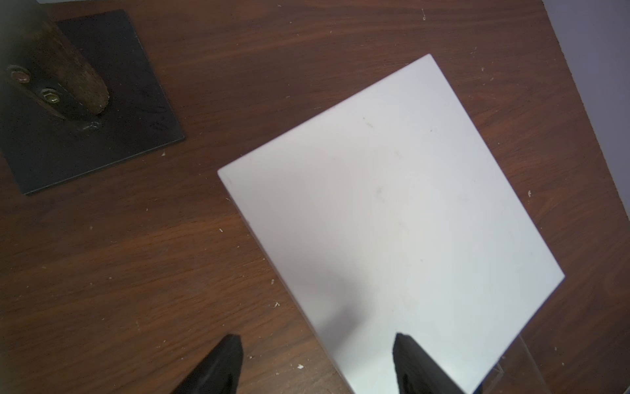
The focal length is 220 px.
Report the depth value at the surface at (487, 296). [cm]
13.1 centimeters.
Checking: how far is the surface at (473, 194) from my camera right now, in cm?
13.9 centimeters.
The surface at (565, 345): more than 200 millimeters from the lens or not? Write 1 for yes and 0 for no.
1
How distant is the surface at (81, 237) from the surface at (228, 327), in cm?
15.9 centimeters.
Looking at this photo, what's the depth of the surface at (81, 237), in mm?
206 millimeters.
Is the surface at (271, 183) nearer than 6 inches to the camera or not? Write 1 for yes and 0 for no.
1
